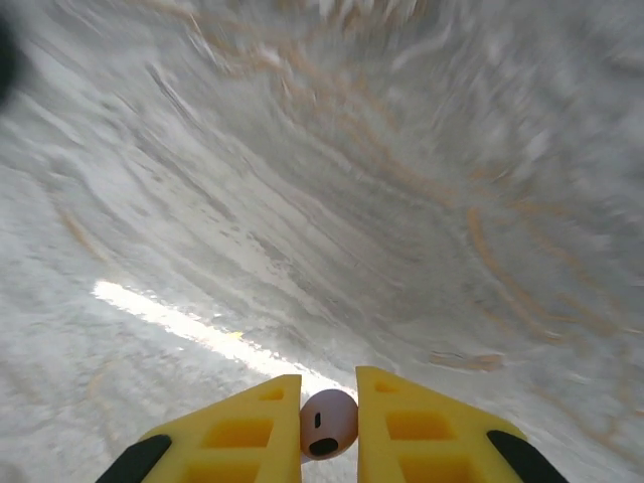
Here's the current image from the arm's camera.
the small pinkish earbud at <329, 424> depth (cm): 8.6
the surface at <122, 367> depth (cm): 13.7
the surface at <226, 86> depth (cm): 12.2
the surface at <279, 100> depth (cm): 12.2
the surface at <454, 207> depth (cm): 12.3
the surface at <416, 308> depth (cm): 12.7
